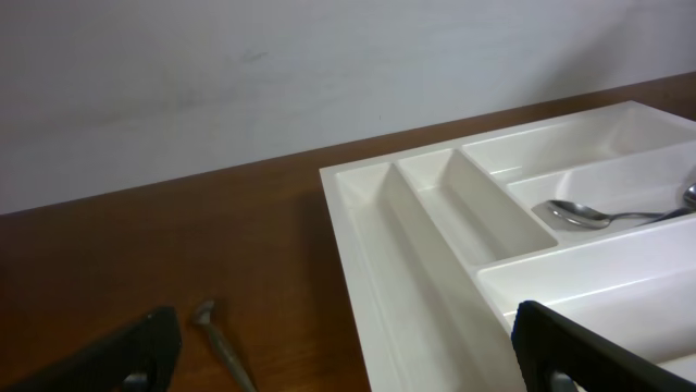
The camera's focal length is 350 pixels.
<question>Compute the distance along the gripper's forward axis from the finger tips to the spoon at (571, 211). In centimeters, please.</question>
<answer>25.0</answer>
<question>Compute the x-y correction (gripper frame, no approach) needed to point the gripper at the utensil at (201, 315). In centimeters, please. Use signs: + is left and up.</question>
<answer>(13.5, -16.6)</answer>
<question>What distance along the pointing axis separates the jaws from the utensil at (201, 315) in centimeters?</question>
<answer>17.0</answer>
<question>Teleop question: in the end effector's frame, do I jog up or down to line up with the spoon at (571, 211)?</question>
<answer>down</answer>
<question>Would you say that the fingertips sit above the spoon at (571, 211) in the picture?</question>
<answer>no</answer>
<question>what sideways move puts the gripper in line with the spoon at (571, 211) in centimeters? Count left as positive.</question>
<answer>-23.1</answer>
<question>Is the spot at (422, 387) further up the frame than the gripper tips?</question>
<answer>no</answer>
